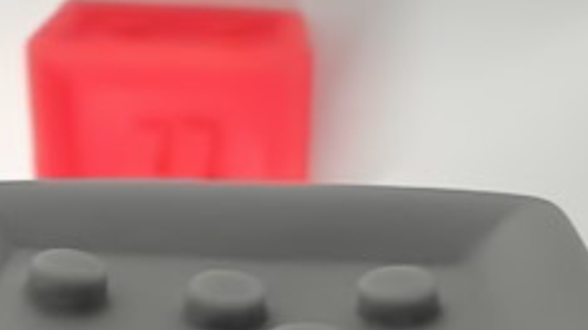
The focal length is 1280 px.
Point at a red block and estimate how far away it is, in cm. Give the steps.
Pixel: (148, 90)
Opposite edges: (31, 87), (309, 90)
Span in the image = sqrt((309 - 31)**2 + (90 - 87)**2) = 278 px
Real span ~ 5.3 cm
Distance = focal length * real span / span in the image = 1280 * 5.3 / 278 = 24.4 cm
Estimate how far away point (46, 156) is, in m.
0.245
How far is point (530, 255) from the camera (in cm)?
10.0
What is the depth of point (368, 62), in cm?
29.4
